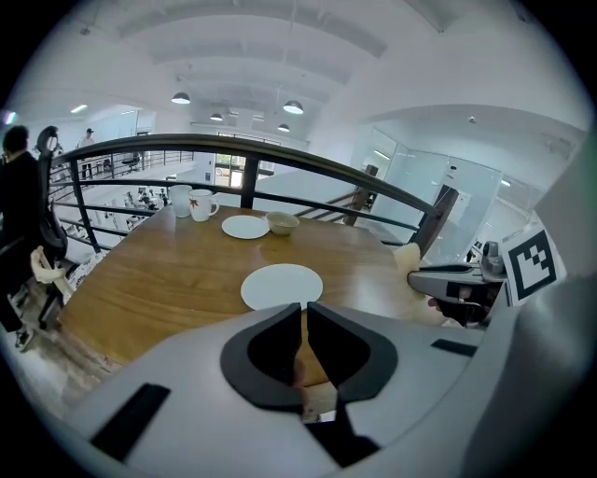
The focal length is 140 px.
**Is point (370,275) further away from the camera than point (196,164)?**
No.

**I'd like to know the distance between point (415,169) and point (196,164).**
6.35m.

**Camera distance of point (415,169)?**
3.00m.

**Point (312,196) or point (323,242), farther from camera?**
Point (312,196).

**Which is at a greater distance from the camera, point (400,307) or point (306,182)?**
Point (306,182).

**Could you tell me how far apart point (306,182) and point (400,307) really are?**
2.05m.

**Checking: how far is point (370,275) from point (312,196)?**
1.96m.

